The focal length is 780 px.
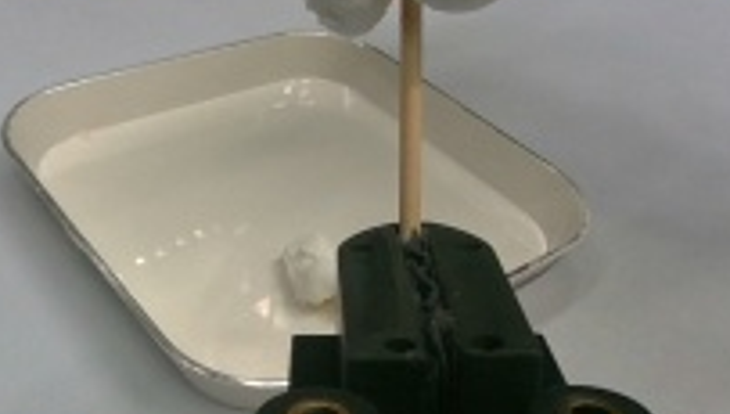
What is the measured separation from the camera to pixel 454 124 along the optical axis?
0.294m

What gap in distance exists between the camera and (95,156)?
266 mm

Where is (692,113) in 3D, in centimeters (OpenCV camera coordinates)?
(14.7, -4.1, 36.0)

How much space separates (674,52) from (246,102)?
231 millimetres

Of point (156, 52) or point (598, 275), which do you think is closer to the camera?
point (598, 275)

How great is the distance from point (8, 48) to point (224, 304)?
0.171m

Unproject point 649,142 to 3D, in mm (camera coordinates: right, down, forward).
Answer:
(118, -26, 333)

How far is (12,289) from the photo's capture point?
21.5cm

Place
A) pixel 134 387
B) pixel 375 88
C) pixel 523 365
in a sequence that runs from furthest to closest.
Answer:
1. pixel 375 88
2. pixel 134 387
3. pixel 523 365

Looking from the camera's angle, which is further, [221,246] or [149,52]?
[149,52]

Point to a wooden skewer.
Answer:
[411,106]

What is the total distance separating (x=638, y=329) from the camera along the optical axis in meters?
0.242

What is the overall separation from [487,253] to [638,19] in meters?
0.373

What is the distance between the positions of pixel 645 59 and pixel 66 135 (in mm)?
278

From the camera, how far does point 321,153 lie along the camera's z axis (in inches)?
11.35

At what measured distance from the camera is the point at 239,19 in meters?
0.368

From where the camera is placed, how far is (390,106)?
1.034 ft

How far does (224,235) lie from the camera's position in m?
0.244
